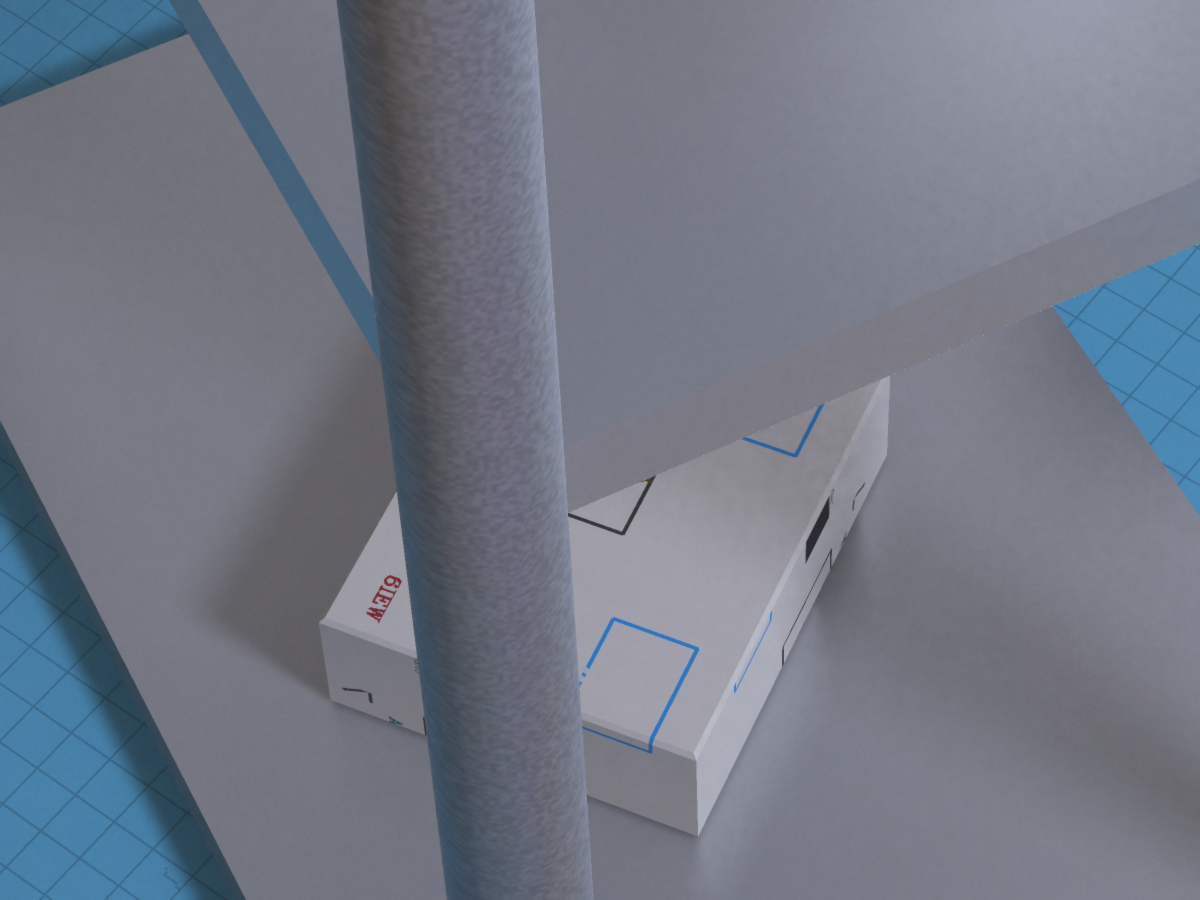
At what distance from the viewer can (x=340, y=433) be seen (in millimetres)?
759

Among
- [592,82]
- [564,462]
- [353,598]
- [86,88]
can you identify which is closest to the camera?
[564,462]

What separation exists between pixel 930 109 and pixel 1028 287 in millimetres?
21

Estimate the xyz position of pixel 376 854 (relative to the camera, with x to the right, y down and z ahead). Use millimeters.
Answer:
(-37, 66, 711)

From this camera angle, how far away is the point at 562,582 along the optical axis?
16.55 inches

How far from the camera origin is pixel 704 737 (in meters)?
0.692

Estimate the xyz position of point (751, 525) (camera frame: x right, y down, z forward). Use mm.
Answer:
(25, 12, 715)

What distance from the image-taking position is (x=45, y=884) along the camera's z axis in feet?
2.370

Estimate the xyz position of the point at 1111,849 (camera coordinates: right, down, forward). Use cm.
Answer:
(8.3, 6.5, 70.7)

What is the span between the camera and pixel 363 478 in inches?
29.68

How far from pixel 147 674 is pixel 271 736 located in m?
0.025

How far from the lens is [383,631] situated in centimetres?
70.5

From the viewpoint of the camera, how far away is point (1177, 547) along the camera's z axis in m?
0.740

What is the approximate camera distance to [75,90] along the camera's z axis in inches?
31.72

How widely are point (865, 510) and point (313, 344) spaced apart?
0.103m

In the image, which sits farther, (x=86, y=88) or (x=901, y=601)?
(x=86, y=88)

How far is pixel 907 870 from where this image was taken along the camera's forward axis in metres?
0.706

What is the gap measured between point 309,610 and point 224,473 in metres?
0.033

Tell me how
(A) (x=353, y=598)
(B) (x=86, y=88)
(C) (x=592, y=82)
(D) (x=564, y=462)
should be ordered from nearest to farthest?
(D) (x=564, y=462), (C) (x=592, y=82), (A) (x=353, y=598), (B) (x=86, y=88)

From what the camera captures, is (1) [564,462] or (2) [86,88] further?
(2) [86,88]

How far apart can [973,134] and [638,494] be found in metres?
0.289

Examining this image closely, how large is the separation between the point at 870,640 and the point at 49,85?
20.1cm
